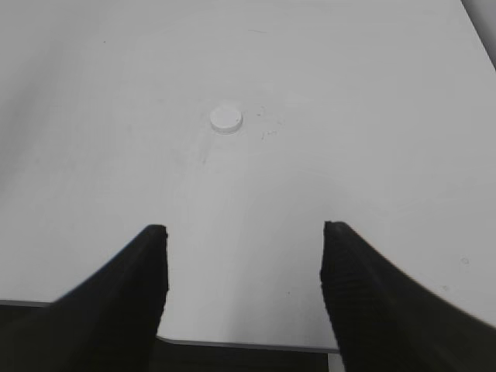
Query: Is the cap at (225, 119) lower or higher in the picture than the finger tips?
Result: higher
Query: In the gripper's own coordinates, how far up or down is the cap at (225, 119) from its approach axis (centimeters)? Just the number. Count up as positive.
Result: -5.8
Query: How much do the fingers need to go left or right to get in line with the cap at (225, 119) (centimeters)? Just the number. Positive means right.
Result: -1.8
